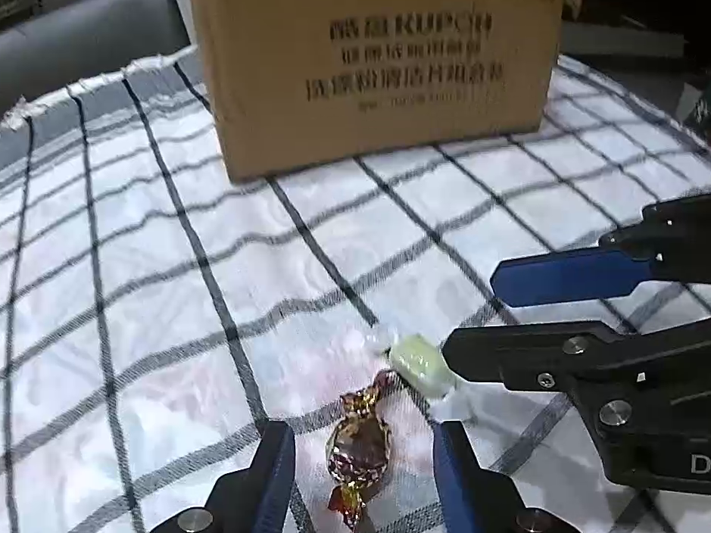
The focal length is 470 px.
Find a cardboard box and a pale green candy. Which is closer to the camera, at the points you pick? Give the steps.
Cardboard box: at (362, 35), depth ≈ 22.4 cm
Pale green candy: at (416, 360), depth ≈ 17.9 cm
Compare the depths: 17.9 < 22.4
Closer: pale green candy
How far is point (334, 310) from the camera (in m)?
0.208
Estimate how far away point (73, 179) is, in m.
0.296
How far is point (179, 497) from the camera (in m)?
0.151
